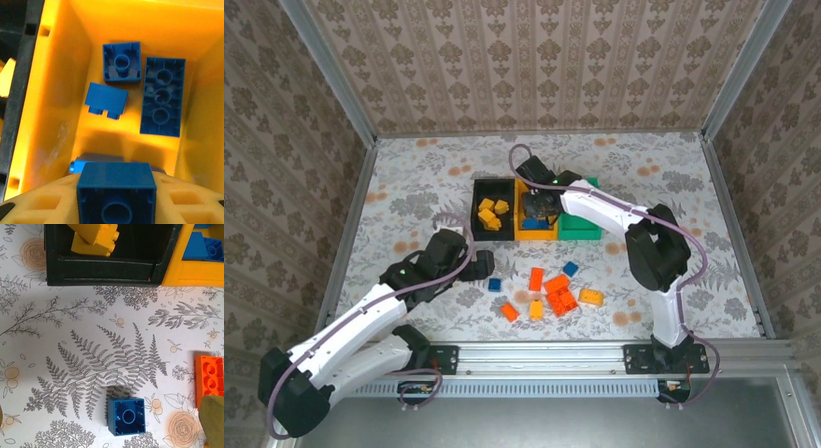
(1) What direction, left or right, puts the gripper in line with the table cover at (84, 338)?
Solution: left
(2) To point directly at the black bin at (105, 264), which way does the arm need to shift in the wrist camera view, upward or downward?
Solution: up
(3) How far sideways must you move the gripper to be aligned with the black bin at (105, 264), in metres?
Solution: 0.006 right
